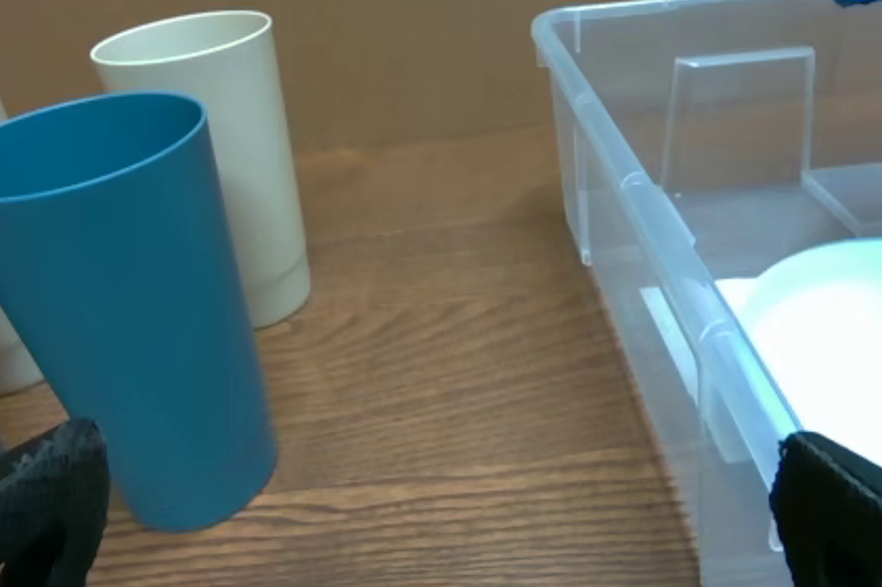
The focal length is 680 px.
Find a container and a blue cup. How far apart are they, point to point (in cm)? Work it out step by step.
Container: at (744, 97), depth ≈ 44.4 cm
Blue cup: at (74, 191), depth ≈ 19.9 cm
Gap across the image ≈ 31.2 cm
Depth gap = 44.4 − 19.9 = 24.5 cm
Distance = √(gap across the image² + depth gap²) = √(31.2² + 24.5²) = 39.7 cm
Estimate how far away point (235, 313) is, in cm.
26.4
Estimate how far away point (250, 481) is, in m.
0.290
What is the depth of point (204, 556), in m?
0.272
